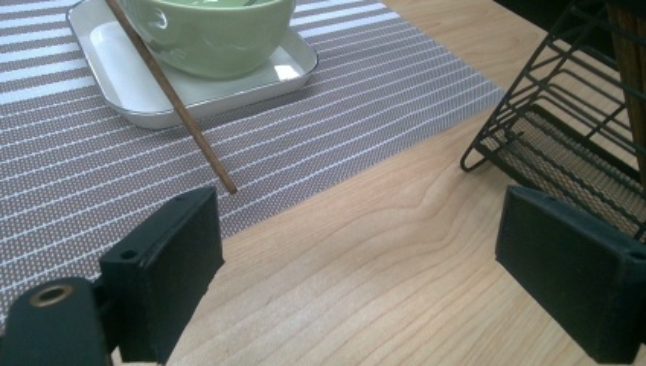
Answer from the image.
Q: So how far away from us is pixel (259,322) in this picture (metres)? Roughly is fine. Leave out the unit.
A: 0.15
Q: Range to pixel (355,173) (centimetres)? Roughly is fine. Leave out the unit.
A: 22
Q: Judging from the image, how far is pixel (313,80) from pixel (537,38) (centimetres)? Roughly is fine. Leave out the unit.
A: 31
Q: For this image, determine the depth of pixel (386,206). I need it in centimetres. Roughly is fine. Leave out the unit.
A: 21
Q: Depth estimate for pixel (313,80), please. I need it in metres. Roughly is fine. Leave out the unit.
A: 0.27
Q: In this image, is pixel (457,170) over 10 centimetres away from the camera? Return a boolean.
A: true
